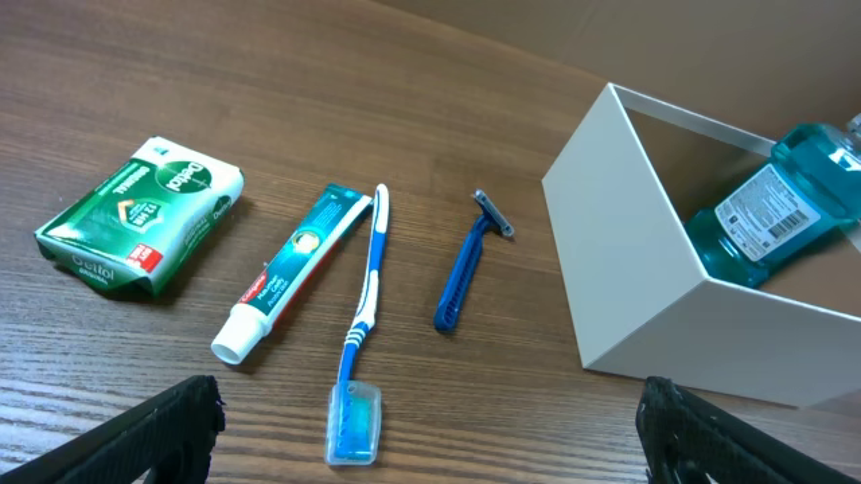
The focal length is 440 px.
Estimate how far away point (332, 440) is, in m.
0.20
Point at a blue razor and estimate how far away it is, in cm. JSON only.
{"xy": [491, 219], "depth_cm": 32.9}
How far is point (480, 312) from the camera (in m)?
0.28
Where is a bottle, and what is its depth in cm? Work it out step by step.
Position in the image: (797, 199)
Opposite edges: (764, 164), (813, 238)
Size in the image = sqrt((813 - 764)^2 + (238 - 164)^2) = 89 px
Real size: about 6.5 cm
Depth = focal length * real size / size in the image = 440 * 6.5 / 89 = 32.1 cm
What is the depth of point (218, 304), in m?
0.23
